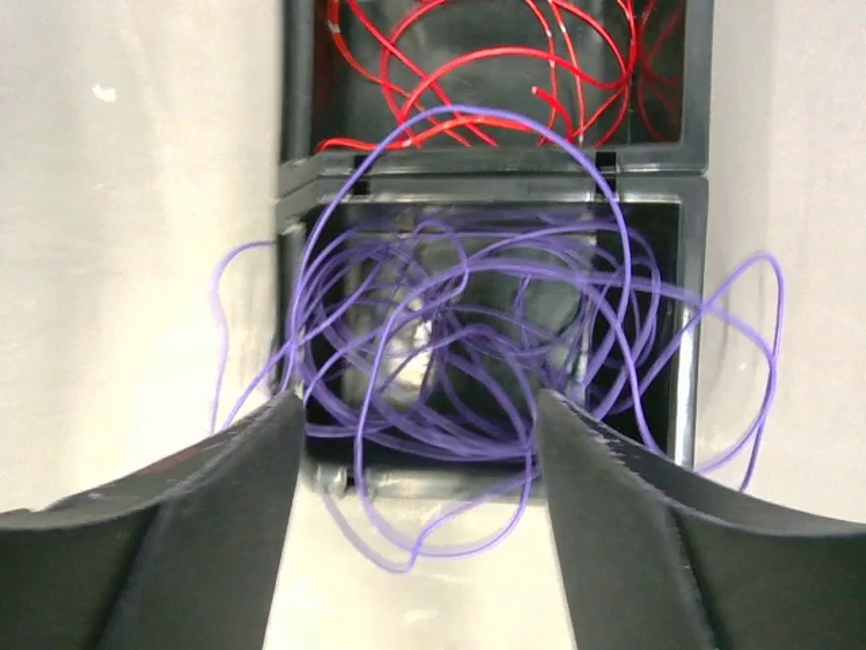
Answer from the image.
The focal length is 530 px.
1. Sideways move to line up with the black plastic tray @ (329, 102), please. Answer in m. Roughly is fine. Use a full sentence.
Measured sideways from the fingers, the position of the black plastic tray @ (329, 102) is 0.05 m to the left.
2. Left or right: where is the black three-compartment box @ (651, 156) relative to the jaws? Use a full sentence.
To reach the black three-compartment box @ (651, 156), the hand has to go right.
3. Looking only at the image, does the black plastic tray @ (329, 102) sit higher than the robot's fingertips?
Yes.
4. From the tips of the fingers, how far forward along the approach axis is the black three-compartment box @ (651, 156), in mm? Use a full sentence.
The approach depth from the fingertips to the black three-compartment box @ (651, 156) is about 84 mm.
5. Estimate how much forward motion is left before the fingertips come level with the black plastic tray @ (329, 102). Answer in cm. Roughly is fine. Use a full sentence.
Ignoring sideways offset, the black plastic tray @ (329, 102) is ahead of the fingertips along the gripper's pointing direction by 17 cm.
